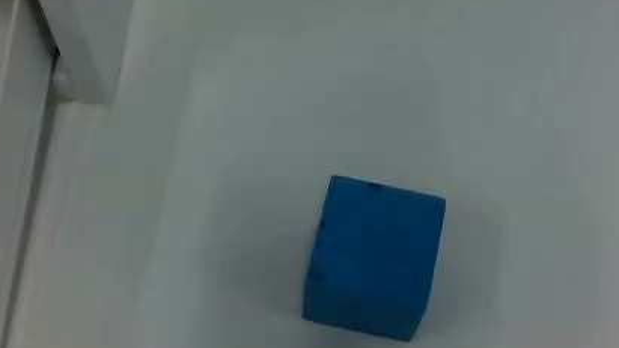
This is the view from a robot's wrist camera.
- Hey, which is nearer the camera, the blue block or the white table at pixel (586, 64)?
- The blue block.
